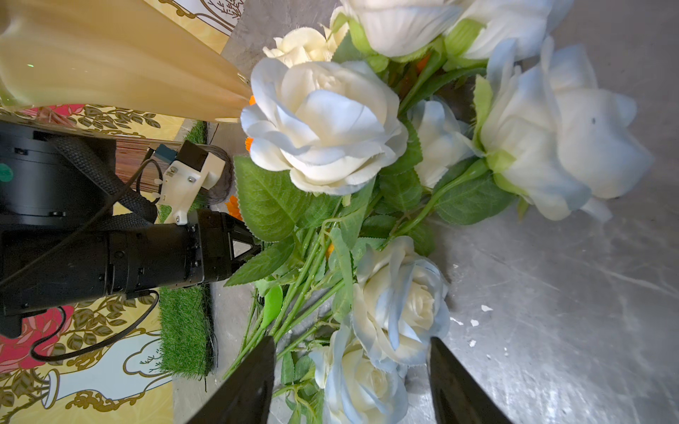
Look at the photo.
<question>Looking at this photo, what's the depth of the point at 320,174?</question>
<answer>approx. 11 centimetres</answer>
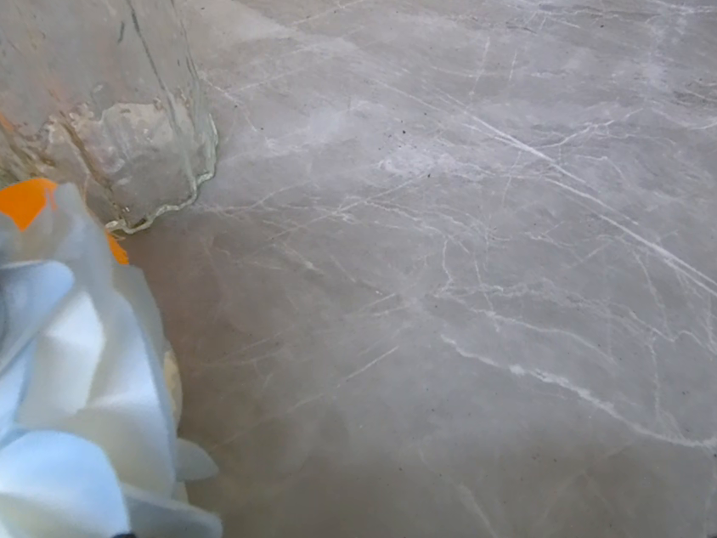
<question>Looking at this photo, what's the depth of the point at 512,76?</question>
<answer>approx. 27 centimetres</answer>
